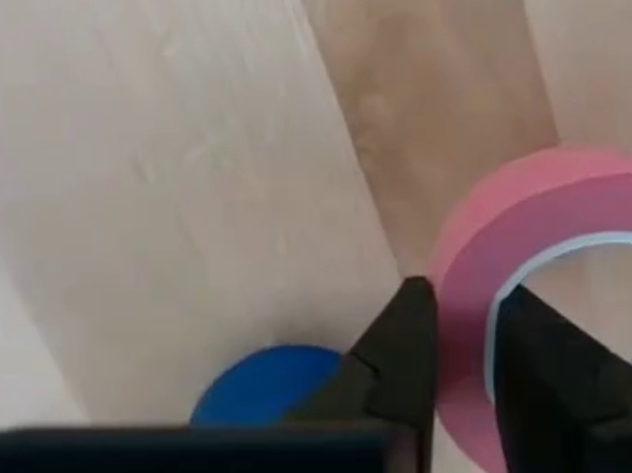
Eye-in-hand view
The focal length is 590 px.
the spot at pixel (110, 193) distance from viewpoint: 6 in.
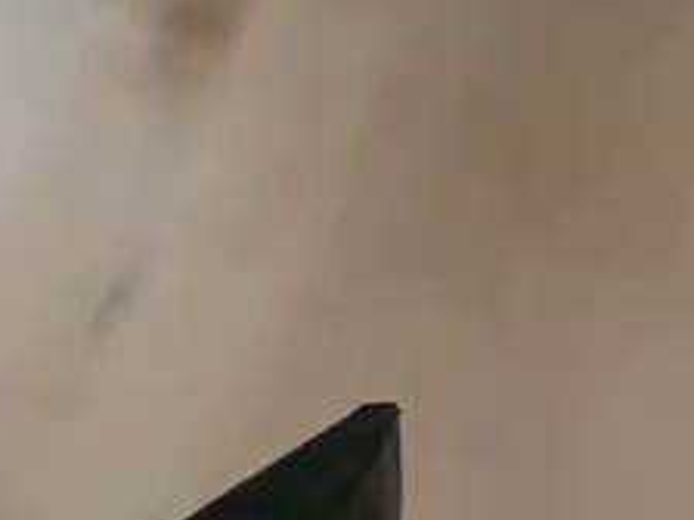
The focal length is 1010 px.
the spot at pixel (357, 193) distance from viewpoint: 10 in.
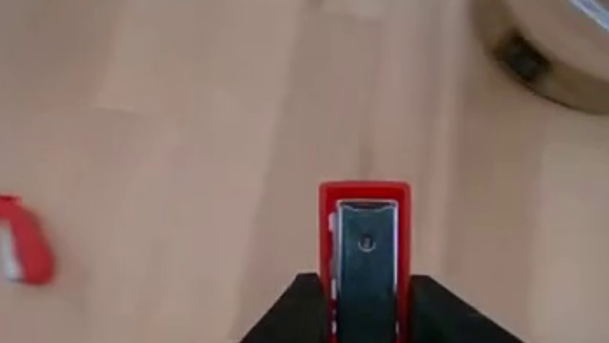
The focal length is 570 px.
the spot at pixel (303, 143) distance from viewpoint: 12 in.
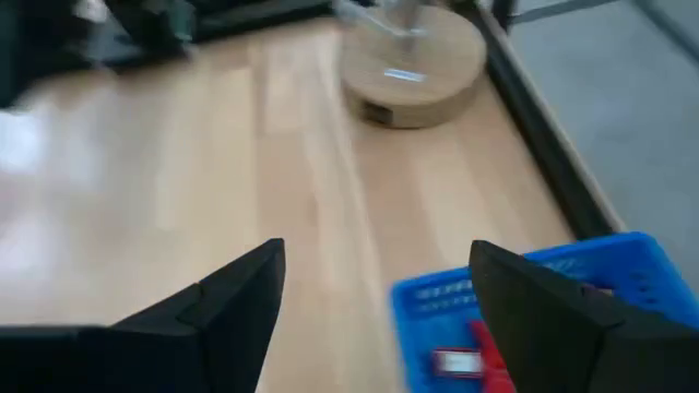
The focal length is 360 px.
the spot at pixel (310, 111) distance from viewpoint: 14 in.
